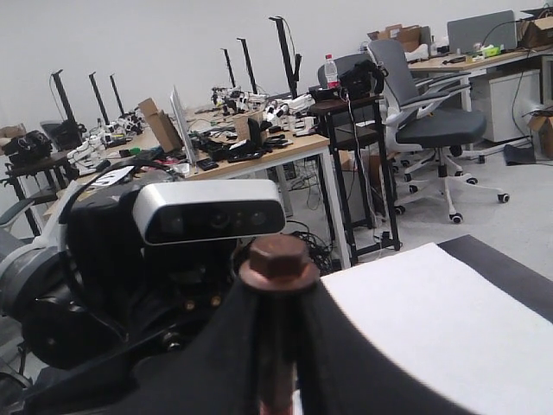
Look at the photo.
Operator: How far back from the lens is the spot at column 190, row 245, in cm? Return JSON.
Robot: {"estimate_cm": 21.8}
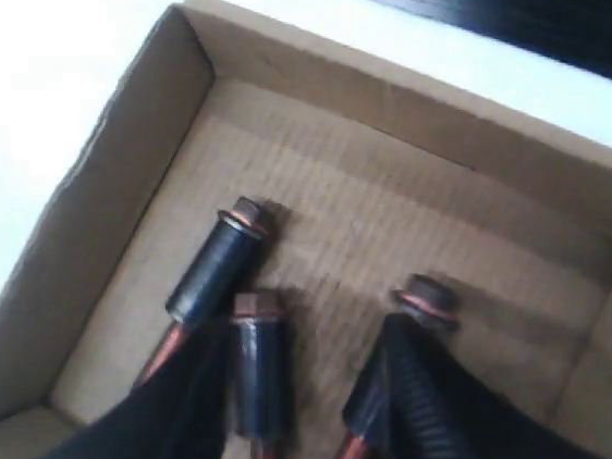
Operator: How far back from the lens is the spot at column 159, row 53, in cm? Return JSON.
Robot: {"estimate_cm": 16.3}
